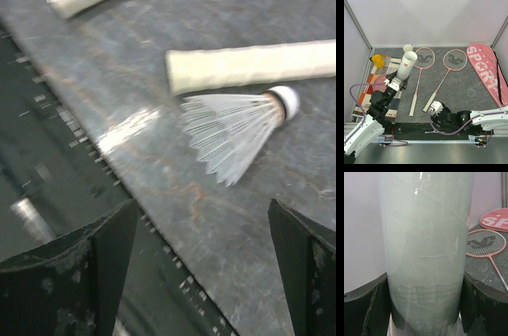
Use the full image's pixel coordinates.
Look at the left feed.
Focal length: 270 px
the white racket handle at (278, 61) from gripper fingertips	0.117 m
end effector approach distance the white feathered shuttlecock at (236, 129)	0.077 m
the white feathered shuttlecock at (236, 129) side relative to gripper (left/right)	right
